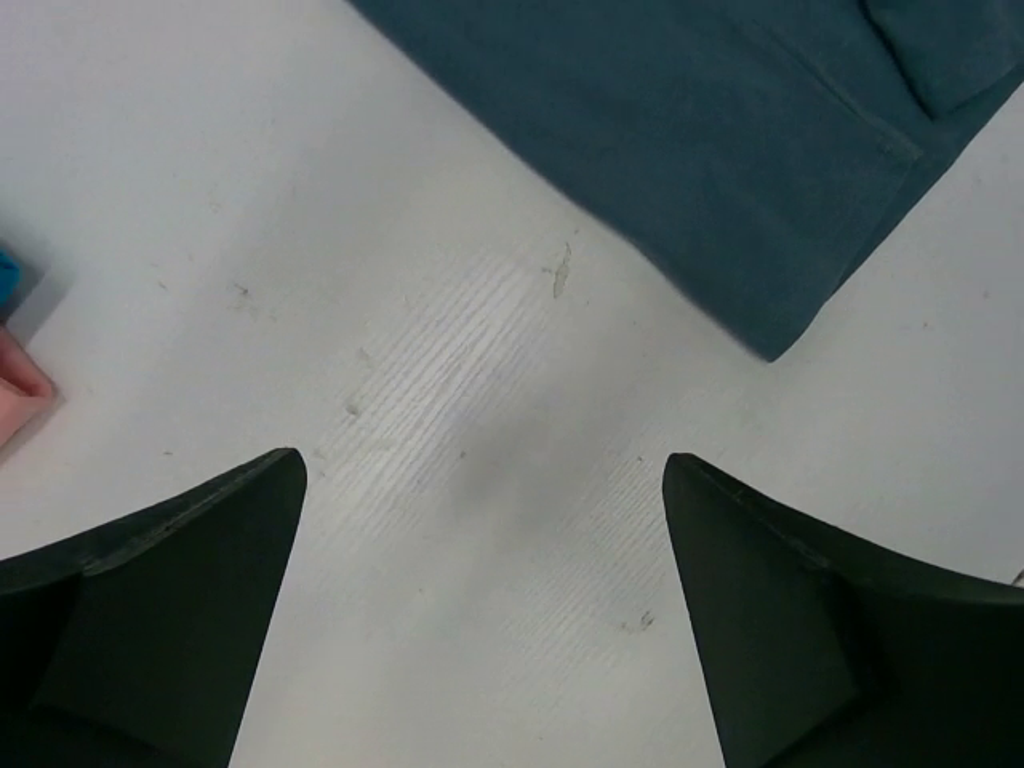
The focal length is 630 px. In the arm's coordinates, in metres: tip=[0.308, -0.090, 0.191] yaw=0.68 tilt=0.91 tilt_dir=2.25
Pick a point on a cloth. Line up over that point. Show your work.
Cloth: pixel (756, 140)
Spot straight below the gripper: (495, 436)
Error right in the image ≈ 0.134 m
Error up in the image ≈ 0.154 m
Image right, in the arm's axes = (cos(yaw), sin(yaw)) = (cos(0.68), sin(0.68)) = (0.778, 0.629)
Image up, in the arm's axes = (-sin(yaw), cos(yaw)) = (-0.629, 0.778)
Move = error right * image right + error up * image up = 0.134 * (0.778, 0.629) + 0.154 * (-0.629, 0.778) = (0.007, 0.204) m
Target = tip + move = (0.308, -0.090) + (0.007, 0.204) = (0.315, 0.114) m
Distance to move = sqrt(0.007^2 + 0.204^2) = 0.204 m
Lined up already (within 0.02 m)? 0.204 >= 0.02, so no
